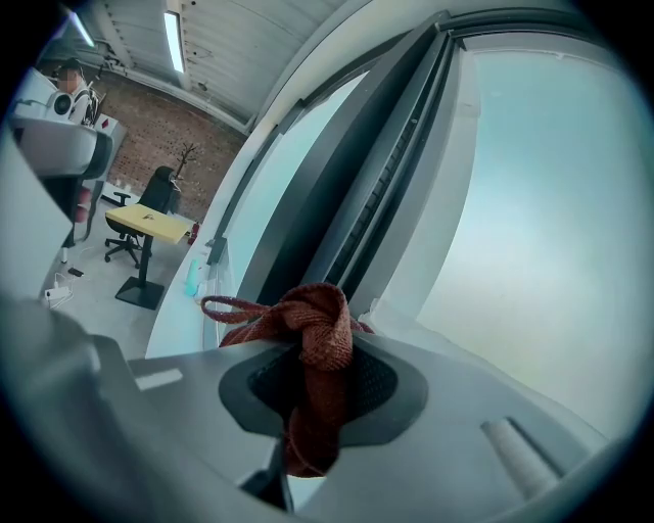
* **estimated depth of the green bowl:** not in frame
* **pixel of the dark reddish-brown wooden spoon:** no dark reddish-brown wooden spoon in this image
* **distance camera to the cloth:** 7.5 cm
